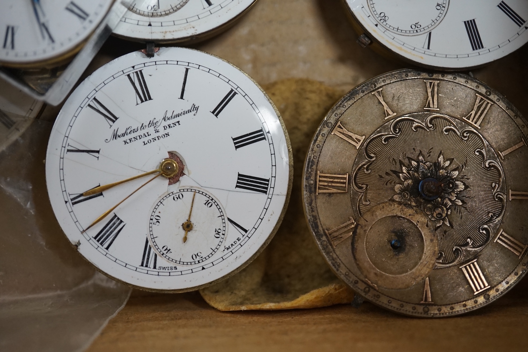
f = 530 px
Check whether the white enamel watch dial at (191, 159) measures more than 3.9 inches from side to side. nope
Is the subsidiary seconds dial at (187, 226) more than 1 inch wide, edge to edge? nope
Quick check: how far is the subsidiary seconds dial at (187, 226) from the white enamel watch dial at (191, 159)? Around 0.5 inches, point to point.
